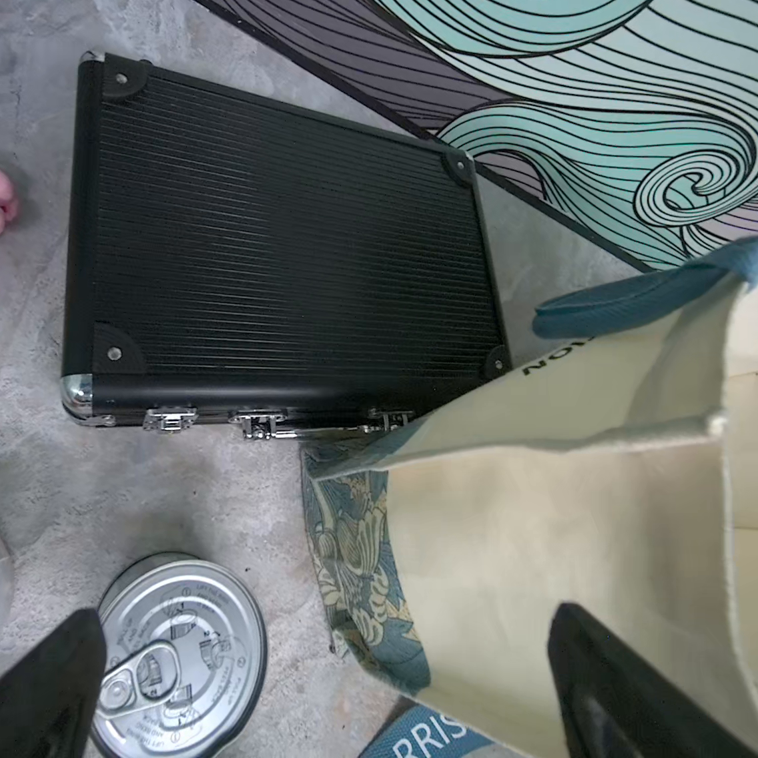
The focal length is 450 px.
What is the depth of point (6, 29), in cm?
30.8
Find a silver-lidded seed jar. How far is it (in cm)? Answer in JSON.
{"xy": [192, 644], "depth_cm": 18.8}
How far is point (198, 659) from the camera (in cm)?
18.7
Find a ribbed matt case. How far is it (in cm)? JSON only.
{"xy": [282, 255], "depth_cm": 27.7}
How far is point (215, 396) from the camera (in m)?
0.24
